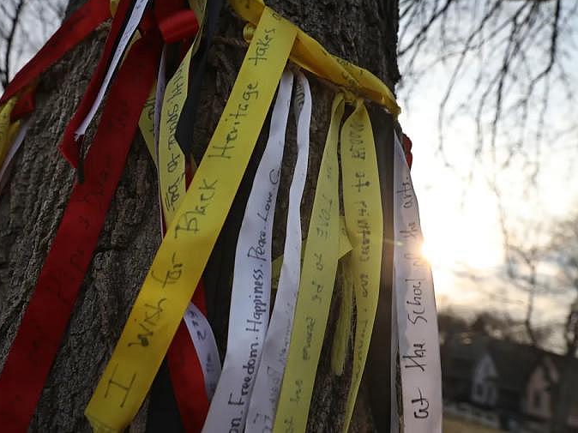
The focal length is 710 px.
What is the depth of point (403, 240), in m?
0.85
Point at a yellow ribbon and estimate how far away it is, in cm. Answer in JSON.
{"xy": [312, 289], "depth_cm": 71.6}
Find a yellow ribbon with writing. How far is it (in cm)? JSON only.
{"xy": [191, 231], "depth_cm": 66.1}
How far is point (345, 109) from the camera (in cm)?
86.9
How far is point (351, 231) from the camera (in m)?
0.81
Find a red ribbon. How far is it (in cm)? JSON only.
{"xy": [72, 248], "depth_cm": 72.8}
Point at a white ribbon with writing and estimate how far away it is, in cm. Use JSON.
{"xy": [414, 312], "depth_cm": 79.6}
